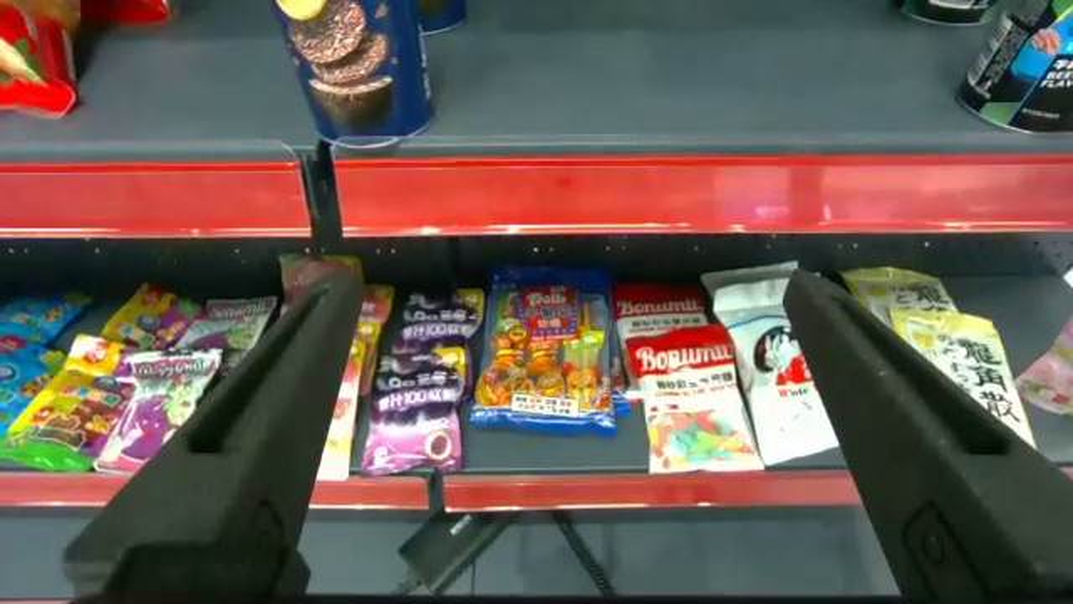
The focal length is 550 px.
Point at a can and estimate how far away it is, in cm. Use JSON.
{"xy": [356, 44], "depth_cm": 24.2}
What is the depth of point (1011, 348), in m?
0.694
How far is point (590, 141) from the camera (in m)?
0.279
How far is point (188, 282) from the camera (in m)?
0.801
